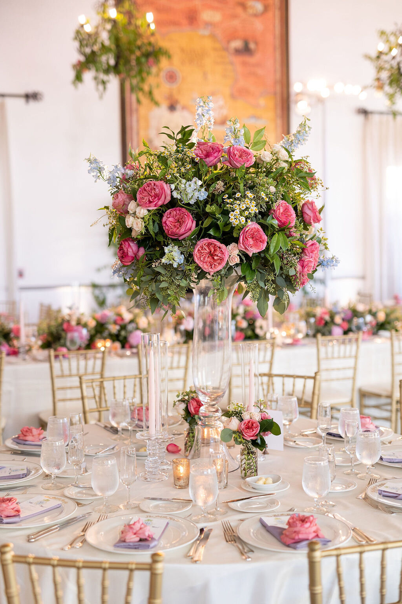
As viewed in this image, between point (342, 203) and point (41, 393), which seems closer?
point (41, 393)

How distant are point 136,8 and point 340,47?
421cm

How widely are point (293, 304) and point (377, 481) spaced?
19.2 feet

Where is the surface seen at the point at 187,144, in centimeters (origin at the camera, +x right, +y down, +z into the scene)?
(-4, -49, 181)

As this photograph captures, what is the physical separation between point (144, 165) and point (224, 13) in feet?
23.1

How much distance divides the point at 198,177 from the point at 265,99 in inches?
273

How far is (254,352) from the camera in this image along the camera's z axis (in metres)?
1.96

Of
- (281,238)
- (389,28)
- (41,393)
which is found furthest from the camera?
(389,28)

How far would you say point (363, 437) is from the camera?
66.6 inches

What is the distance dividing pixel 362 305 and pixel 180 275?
3205 millimetres

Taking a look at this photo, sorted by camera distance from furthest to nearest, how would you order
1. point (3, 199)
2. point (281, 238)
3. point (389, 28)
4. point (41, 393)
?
point (389, 28) → point (3, 199) → point (41, 393) → point (281, 238)

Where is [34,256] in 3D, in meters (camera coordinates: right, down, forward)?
(-2.10, -0.57, 7.33)

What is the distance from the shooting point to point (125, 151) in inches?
301

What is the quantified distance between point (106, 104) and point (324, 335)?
15.3 feet

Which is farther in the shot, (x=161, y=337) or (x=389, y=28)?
(x=389, y=28)

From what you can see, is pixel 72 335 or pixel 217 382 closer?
pixel 217 382

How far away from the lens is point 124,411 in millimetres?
2186

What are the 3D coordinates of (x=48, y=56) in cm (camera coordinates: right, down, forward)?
(-191, -305, 726)

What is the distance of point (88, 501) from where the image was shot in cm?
164

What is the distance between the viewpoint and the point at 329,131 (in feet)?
28.3

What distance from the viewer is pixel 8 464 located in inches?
76.8

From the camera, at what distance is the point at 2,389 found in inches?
137

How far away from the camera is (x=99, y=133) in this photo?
297 inches
